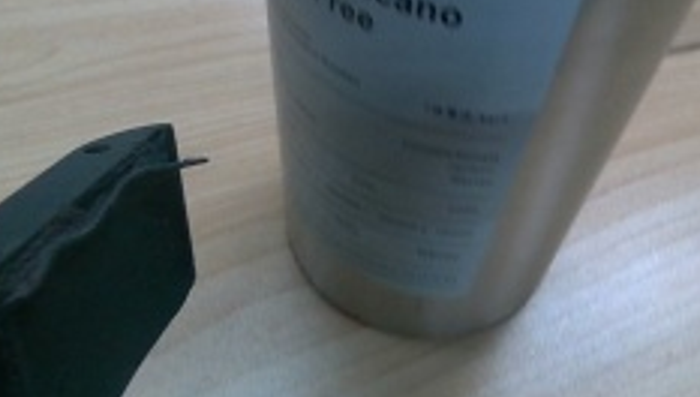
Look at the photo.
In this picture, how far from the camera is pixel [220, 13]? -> 271 mm
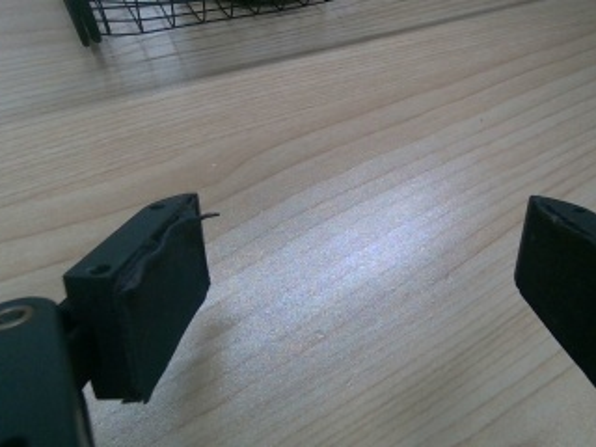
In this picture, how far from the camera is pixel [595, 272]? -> 69 mm
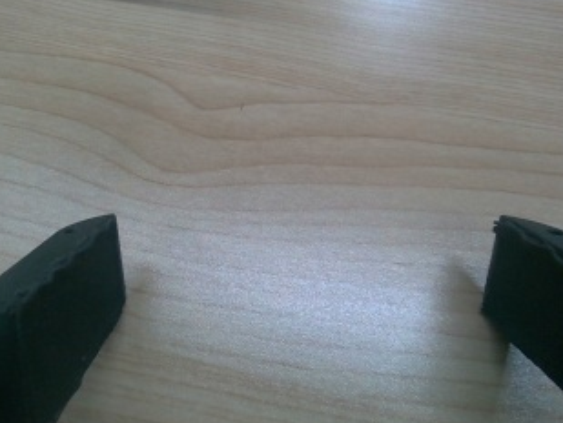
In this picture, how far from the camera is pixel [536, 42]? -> 143 mm
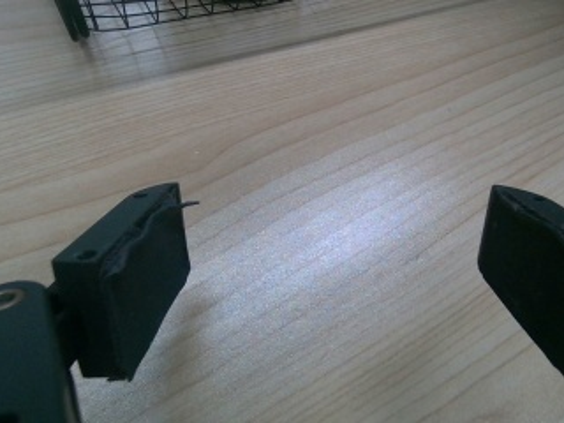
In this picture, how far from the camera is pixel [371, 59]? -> 196 mm
